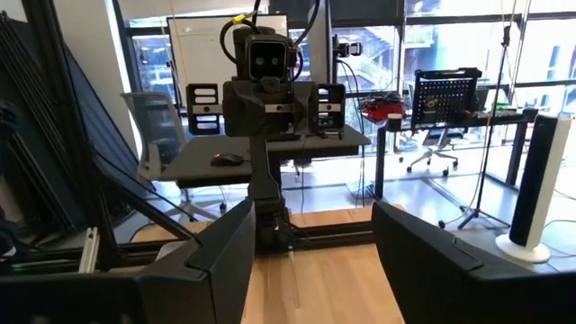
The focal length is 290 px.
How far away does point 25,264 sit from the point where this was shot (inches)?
I'd estimate 26.1 inches.

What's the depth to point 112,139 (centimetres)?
About 293.8 centimetres from the camera.

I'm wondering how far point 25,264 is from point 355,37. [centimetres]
351.4 centimetres

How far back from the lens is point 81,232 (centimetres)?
Maybe 248.4 centimetres.

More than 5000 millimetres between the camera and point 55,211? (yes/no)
no

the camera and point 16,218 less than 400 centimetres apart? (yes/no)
yes

